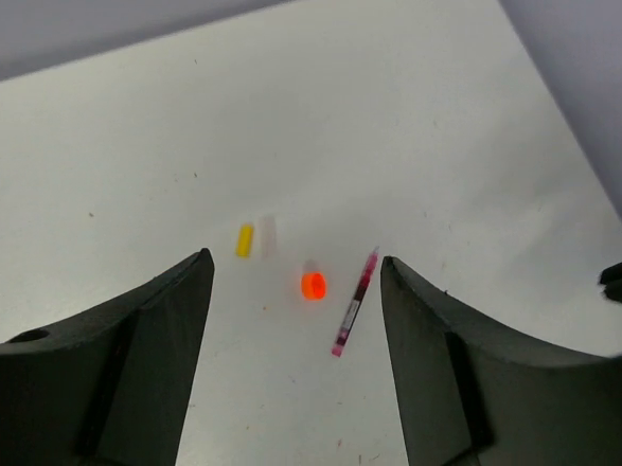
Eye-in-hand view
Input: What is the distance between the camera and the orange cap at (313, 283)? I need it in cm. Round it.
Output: I'd estimate 40 centimeters.
